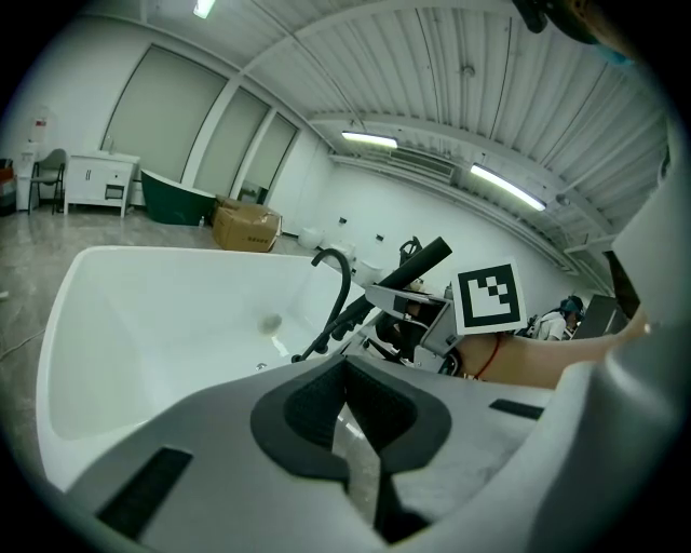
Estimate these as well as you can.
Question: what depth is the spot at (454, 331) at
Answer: It's about 0.15 m away.

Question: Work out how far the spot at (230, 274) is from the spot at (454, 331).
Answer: Looks like 0.98 m.

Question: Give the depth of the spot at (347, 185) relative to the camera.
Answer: Approximately 4.07 m.

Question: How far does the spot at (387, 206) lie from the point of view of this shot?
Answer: Estimated at 3.59 m.

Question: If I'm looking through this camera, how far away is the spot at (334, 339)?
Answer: Looks like 0.56 m.

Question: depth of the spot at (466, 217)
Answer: About 2.79 m.

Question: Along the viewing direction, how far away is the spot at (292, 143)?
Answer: The depth is 3.04 m.

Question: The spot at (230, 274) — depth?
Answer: 0.79 m from the camera.

